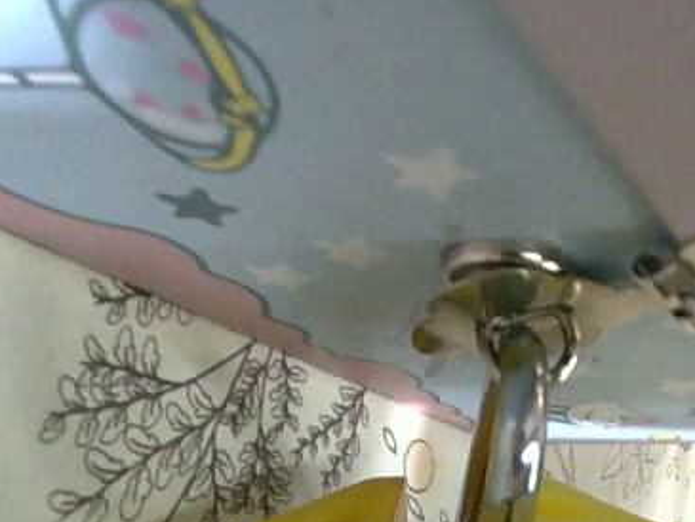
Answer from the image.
depth from camera for the catch at (524, 282)
(in cm)
6.5

How far does the padlock at (486, 488) lie from the point of view of this shot? (in cm)
6.7

What depth would a depth sensor at the camera report for the surface at (370, 193)? (in cm)
6.2

Which one is closer to the lens, the surface at (526, 482) or the surface at (324, 395), in this image?
surface at (526, 482)

What distance separates the surface at (193, 235) from the camera? (in cm)
7.5

